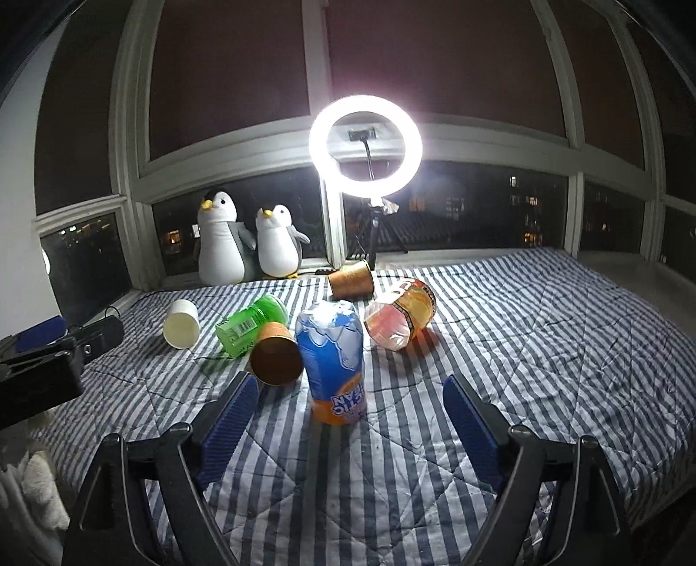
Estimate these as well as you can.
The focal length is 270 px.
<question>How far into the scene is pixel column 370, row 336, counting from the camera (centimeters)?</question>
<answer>About 41.9cm</answer>
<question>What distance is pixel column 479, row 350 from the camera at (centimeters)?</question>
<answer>About 37.2cm</answer>
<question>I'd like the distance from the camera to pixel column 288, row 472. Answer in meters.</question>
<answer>About 0.224m</answer>
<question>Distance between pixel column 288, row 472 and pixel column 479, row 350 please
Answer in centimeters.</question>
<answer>About 31.6cm</answer>
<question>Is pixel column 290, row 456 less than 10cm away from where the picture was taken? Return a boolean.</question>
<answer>False</answer>
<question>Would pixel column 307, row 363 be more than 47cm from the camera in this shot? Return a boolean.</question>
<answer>False</answer>
